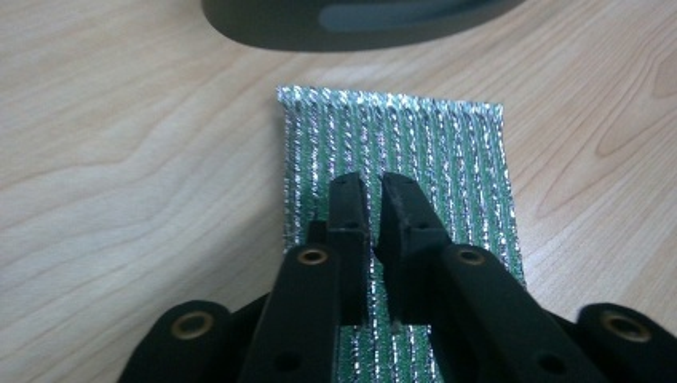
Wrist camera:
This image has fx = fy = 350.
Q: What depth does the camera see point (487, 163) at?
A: 14.1cm
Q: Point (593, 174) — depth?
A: 16.1cm
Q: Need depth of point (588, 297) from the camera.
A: 14.2cm
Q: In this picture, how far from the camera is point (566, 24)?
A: 18.7cm
